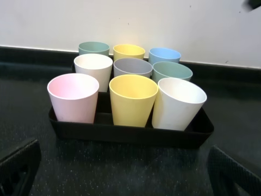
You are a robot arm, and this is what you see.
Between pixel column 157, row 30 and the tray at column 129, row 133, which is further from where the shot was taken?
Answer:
Pixel column 157, row 30
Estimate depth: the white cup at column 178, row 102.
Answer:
About 25.7 cm
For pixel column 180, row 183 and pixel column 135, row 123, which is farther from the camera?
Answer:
Pixel column 135, row 123
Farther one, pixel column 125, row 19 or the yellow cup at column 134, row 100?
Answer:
Pixel column 125, row 19
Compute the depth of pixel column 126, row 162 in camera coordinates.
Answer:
About 26.5 cm
